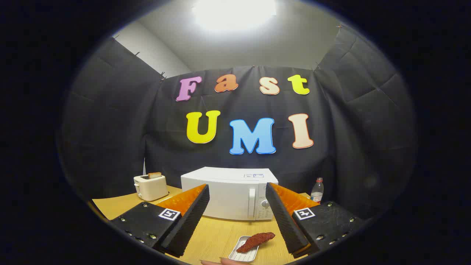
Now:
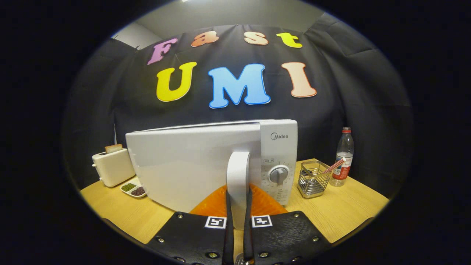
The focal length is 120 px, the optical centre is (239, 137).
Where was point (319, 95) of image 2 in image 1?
[315, 145]
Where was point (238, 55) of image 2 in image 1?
[253, 106]
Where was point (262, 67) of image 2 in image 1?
[272, 121]
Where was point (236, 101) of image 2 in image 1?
[250, 150]
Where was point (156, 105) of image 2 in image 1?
[186, 143]
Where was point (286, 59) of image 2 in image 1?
[293, 110]
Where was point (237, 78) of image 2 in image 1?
[251, 131]
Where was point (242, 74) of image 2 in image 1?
[256, 127]
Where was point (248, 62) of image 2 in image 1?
[261, 114]
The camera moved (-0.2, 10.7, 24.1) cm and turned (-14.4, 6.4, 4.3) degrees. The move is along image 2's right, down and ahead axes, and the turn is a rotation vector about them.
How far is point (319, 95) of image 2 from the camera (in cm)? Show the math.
In image 1: (315, 145)
Lens distortion: too large to triangulate
Depth ≈ 53.7 cm
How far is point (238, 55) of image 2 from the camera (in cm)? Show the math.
In image 1: (253, 106)
Lens distortion: too large to triangulate
Depth ≈ 60.8 cm
